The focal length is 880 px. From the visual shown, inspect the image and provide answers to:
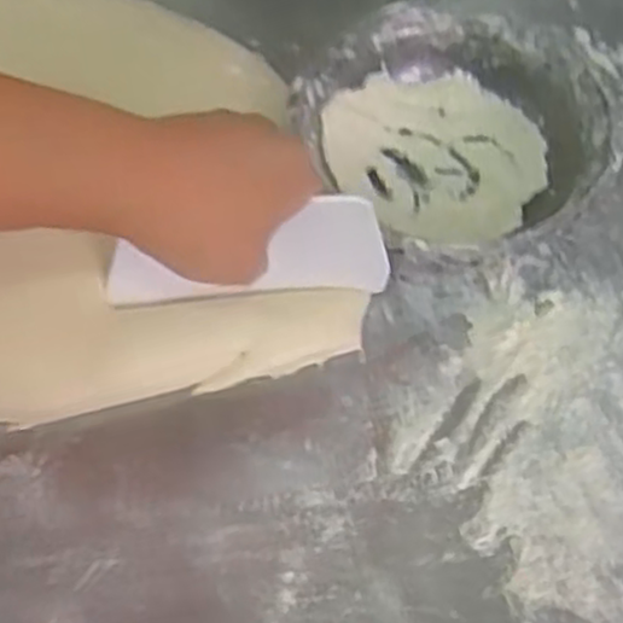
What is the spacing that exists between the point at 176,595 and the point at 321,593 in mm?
70

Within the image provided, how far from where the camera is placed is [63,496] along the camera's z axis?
17.26 inches

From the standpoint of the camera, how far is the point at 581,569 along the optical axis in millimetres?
435

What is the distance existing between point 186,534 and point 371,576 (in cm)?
9.4

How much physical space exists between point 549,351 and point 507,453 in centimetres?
6.6

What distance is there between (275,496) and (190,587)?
6.2cm

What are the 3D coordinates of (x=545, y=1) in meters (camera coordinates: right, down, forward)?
(0.165, -0.220, 0.655)

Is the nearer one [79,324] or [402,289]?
[79,324]

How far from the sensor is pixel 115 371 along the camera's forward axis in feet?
1.497

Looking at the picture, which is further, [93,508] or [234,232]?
[93,508]

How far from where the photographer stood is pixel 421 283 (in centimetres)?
51.6

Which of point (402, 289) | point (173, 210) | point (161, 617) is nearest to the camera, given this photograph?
point (173, 210)

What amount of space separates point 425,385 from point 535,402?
0.192 feet

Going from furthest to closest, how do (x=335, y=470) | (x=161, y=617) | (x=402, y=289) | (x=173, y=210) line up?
(x=402, y=289) > (x=335, y=470) > (x=161, y=617) > (x=173, y=210)

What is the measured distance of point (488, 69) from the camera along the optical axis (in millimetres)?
577

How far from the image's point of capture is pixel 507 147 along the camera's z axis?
56.5cm

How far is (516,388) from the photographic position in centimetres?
48.2

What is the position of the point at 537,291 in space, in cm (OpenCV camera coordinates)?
(12.9, -1.1, 51.5)

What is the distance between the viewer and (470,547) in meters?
0.437

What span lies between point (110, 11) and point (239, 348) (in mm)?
259

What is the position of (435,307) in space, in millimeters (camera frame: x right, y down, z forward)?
(70, -2, 508)

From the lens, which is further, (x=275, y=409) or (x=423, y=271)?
(x=423, y=271)

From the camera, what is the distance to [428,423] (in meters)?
0.470
